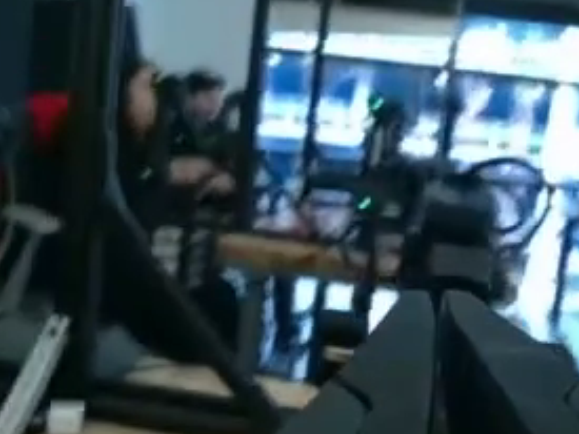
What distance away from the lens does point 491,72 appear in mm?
3942

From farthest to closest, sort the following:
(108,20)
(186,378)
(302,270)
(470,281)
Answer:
(302,270) > (186,378) > (108,20) > (470,281)

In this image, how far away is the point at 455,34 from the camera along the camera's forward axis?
3.99 m

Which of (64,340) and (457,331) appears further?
(64,340)

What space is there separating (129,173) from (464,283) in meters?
1.63

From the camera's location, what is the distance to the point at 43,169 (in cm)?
244.5

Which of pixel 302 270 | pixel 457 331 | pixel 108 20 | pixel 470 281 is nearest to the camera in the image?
pixel 457 331

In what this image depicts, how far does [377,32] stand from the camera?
4.08 metres

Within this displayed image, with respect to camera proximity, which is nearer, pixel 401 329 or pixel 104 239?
pixel 401 329

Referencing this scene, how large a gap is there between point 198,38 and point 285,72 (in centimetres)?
49.3

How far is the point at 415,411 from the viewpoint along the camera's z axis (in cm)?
6.7

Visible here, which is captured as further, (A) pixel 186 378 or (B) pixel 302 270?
(B) pixel 302 270

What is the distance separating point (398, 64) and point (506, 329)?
162.61 inches

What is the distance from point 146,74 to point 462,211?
1581mm

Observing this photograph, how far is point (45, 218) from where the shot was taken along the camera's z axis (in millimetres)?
2317

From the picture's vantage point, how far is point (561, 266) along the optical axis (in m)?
3.94

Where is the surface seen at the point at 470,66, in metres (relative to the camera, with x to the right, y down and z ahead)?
(1.077, -0.894, 3.967)

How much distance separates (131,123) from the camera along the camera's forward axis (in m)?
1.97

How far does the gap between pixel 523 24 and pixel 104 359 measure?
369.8 centimetres

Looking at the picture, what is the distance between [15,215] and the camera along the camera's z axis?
2.37m

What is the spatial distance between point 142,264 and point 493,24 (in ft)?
12.01

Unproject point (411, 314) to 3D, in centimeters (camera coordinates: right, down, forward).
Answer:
(1.7, 1.3, 9.3)

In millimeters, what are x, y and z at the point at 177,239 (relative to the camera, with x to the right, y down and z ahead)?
(-301, 61, 1973)
